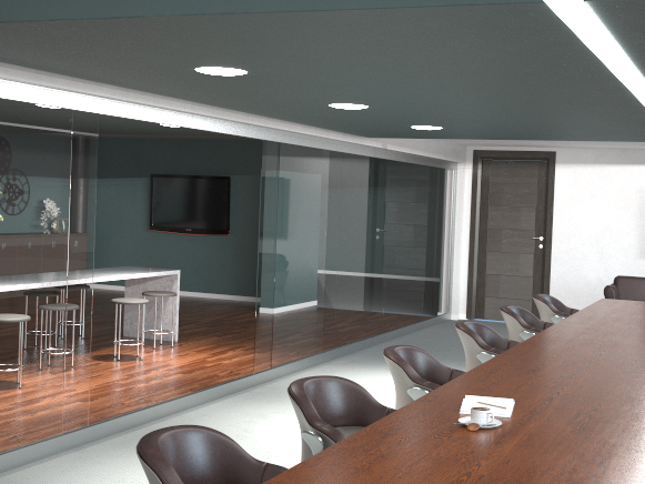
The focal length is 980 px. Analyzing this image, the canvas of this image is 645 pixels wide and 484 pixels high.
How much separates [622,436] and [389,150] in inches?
274

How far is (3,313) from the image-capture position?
5.02 m

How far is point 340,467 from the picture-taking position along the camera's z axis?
8.91 feet

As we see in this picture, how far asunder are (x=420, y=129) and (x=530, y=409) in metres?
4.29

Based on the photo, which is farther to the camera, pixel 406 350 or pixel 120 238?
pixel 120 238

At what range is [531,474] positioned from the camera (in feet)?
8.88

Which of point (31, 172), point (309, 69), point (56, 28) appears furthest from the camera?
point (31, 172)

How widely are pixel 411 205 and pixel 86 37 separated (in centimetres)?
718

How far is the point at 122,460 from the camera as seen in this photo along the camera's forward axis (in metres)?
5.35

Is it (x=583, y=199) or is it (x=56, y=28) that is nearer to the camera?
(x=56, y=28)

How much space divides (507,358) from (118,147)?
1061cm

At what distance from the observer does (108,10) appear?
3.41 m

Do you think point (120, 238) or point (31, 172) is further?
point (120, 238)

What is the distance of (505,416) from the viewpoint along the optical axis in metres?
3.43

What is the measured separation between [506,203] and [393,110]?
6.19 m

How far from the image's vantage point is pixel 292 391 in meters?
3.60

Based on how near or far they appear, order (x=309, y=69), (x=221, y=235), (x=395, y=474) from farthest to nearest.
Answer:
(x=221, y=235) > (x=309, y=69) > (x=395, y=474)

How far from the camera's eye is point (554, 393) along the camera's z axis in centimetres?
391

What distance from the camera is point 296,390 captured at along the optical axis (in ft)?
11.8

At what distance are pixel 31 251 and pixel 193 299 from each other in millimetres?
8514

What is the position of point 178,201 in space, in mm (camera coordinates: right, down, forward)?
(-2031, -572, 13958)

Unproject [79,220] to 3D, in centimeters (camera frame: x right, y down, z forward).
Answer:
(-135, -12, 554)

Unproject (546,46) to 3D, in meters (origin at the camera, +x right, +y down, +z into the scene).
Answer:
(0.82, -0.71, 3.54)
